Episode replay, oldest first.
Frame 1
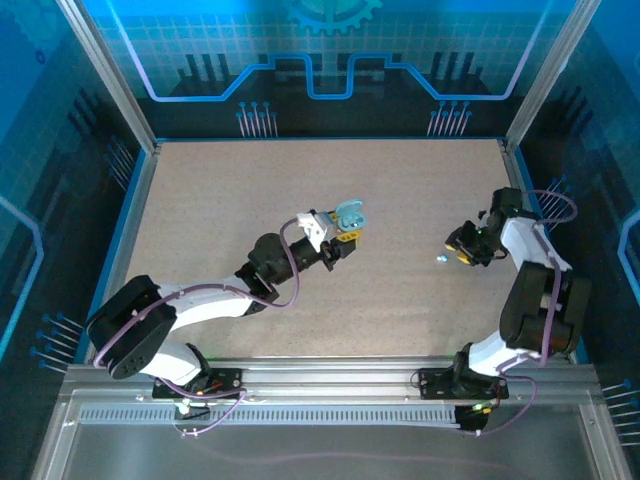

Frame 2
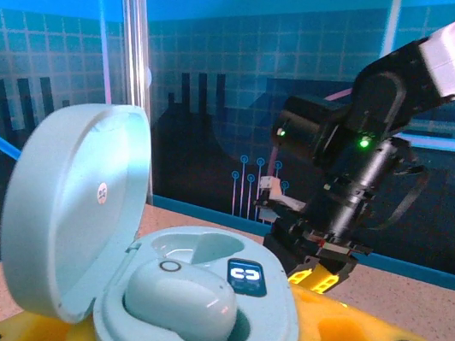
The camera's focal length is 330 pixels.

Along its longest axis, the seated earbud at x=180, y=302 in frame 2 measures 2.0 cm.
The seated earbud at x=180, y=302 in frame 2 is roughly 1.2 cm across.
